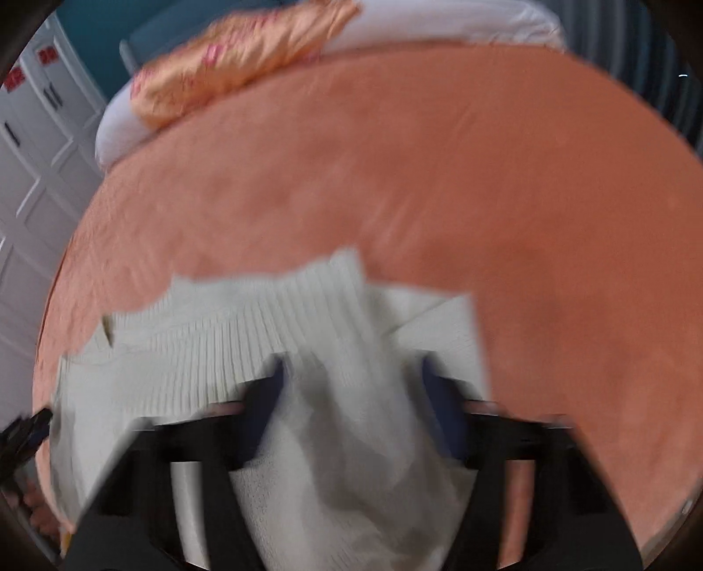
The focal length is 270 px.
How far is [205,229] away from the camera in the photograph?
26.2 centimetres

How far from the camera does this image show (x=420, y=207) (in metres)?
0.202

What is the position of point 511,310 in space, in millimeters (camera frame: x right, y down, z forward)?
(99, 15, 147)

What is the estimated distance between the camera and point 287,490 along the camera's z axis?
0.120 metres

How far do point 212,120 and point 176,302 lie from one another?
49.3 centimetres

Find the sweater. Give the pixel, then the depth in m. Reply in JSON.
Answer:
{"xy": [308, 352], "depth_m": 0.156}

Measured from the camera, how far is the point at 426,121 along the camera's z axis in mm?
264

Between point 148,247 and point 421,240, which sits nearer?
point 421,240

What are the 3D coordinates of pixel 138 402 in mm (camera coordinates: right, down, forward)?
(-181, 99, 163)

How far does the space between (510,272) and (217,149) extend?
43.6 centimetres

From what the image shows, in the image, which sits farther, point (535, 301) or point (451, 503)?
point (535, 301)

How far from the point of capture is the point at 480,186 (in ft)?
0.655

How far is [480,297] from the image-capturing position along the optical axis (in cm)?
15.7

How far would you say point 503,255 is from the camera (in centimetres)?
16.6

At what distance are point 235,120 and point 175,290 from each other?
37.9 centimetres

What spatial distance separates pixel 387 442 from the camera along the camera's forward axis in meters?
0.124

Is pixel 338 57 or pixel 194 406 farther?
pixel 338 57

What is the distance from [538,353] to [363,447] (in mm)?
113
